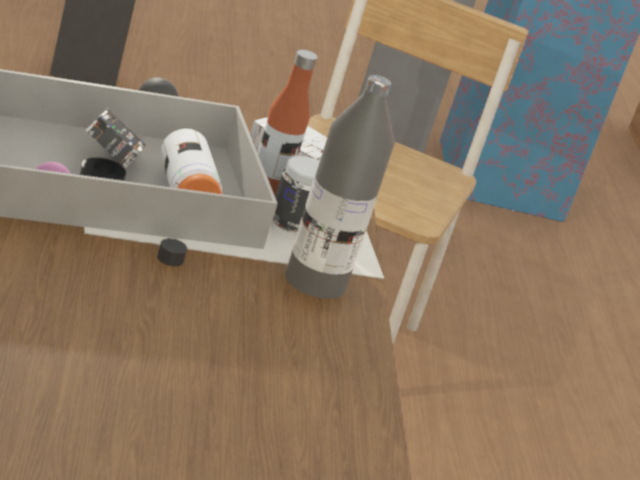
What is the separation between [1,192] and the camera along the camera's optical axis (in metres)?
2.082

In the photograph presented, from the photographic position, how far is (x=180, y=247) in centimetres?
211.9

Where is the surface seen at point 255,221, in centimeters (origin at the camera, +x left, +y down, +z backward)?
(9.0, -2.6, -219.4)

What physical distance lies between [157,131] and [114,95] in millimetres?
92

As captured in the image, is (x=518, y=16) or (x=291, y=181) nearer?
(x=291, y=181)

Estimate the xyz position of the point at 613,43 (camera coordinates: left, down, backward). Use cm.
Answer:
(-85.5, -57.3, -460.0)

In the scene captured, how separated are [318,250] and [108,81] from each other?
2.807 meters

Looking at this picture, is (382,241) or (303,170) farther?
(382,241)

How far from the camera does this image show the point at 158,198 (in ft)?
7.021

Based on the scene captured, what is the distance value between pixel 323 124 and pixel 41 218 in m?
1.818

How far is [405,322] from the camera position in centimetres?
408.5

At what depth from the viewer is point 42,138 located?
232.1cm

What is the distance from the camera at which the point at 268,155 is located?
2317 mm

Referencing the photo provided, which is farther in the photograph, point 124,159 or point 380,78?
point 124,159

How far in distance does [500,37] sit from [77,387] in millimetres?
2108

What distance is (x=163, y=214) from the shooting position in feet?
7.070

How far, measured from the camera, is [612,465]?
148.29 inches
